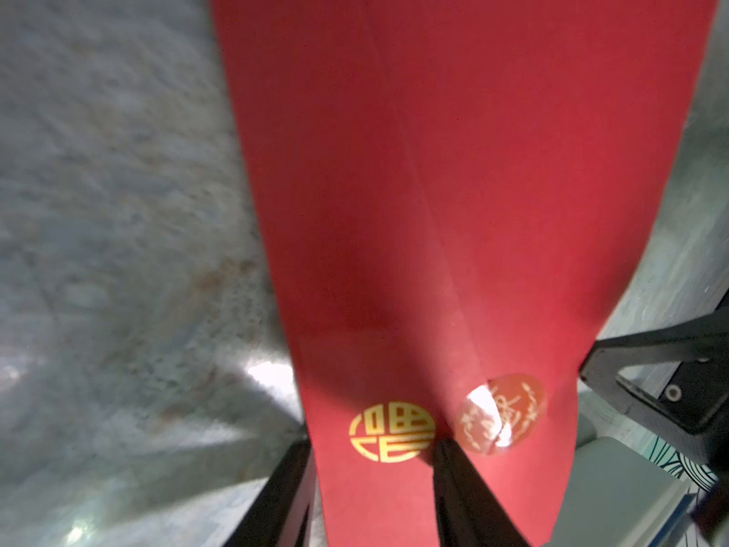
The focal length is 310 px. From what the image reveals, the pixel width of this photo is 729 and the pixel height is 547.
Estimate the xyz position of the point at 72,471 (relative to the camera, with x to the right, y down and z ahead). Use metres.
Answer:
(-0.061, 0.039, 0.065)

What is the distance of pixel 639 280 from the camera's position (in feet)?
0.629

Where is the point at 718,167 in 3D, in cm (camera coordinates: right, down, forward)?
(22.4, -6.3, 18.8)

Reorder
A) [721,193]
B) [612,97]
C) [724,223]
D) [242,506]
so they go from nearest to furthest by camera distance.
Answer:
1. [612,97]
2. [242,506]
3. [721,193]
4. [724,223]

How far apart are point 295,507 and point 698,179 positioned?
10.37 inches

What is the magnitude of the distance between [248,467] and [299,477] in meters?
0.020

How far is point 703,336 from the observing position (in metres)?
0.120

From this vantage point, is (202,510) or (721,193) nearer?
(202,510)

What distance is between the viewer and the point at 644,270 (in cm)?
19.0

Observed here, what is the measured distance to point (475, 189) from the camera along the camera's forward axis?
0.069m

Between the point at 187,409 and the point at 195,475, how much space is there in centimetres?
2.1

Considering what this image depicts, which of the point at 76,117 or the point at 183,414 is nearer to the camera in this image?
the point at 76,117

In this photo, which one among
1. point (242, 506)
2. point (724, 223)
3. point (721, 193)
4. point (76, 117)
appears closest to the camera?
point (76, 117)

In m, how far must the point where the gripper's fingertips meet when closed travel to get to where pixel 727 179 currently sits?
0.297

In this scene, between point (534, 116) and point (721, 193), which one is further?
point (721, 193)

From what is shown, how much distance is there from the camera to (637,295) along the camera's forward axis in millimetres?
202

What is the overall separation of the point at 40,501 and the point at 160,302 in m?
0.047

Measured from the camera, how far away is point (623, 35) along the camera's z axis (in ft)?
0.211

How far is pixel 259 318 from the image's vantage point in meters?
0.073

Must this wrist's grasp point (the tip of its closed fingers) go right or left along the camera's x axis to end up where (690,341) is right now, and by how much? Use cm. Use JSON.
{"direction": "right", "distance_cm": 13.0}

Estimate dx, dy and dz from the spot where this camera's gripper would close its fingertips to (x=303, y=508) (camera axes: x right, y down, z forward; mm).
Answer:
(-19, 7, -13)

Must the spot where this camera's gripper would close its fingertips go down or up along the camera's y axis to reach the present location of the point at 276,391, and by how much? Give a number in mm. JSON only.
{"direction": "up", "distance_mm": 22}

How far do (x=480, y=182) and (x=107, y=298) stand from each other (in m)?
0.077

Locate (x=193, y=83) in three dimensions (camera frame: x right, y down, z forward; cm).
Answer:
(-2.8, -2.9, 5.2)

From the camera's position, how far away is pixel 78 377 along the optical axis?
0.059 meters

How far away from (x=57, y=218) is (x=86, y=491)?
0.188 feet

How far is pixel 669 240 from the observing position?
19.3 centimetres
